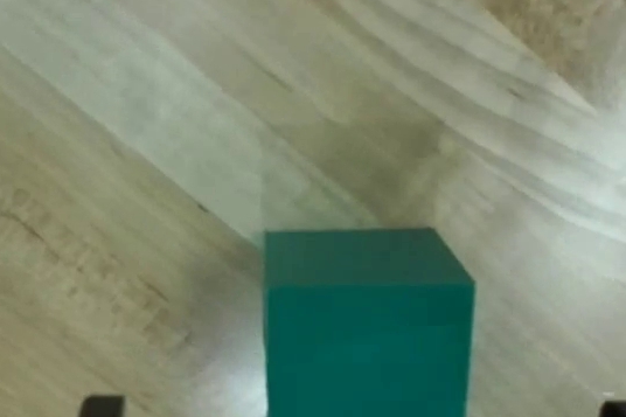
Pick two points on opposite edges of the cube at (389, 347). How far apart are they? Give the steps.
True size ~ 4.4 cm
Edges: (264, 347), (471, 347)
Size in pixels = 471 - 264 = 207 px
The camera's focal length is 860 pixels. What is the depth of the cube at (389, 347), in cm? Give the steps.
Depth = focal length * true size / size in pixels = 860 * 4.4 / 207 = 18.3 cm
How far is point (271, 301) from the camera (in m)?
0.18
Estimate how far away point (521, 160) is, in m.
0.21
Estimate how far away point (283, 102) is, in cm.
20.9
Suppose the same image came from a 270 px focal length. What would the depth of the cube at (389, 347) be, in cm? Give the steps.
Depth = focal length * true size / size in pixels = 270 * 4.4 / 207 = 5.7 cm
